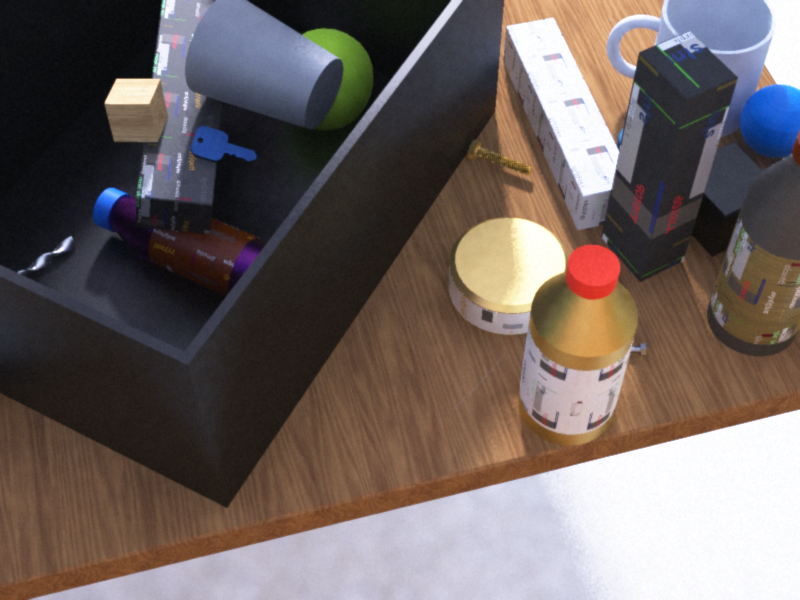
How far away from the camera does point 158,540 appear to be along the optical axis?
0.768 m

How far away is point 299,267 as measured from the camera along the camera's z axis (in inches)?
28.84

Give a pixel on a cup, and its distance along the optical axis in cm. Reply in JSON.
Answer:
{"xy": [261, 65], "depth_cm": 80.3}

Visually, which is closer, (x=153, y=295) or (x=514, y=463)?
(x=514, y=463)

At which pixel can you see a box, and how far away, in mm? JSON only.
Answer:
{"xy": [666, 153], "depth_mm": 779}

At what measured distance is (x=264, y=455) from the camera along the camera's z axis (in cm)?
80.3

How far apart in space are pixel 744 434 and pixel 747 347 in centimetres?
99.1

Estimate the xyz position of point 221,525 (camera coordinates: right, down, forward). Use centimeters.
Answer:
(-11.4, 14.4, 77.4)

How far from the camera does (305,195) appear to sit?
2.334 ft

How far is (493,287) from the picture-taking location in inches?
33.02

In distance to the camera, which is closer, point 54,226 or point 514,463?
point 514,463

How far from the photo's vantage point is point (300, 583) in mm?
1650

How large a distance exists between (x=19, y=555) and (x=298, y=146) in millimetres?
379

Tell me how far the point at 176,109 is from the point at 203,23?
0.073 meters

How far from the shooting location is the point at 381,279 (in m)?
0.887

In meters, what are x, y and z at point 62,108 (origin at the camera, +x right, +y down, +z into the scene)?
(-0.266, -0.151, 0.957)

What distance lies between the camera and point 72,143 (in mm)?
964

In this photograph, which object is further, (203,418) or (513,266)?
(513,266)

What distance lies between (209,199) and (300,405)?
0.152 m
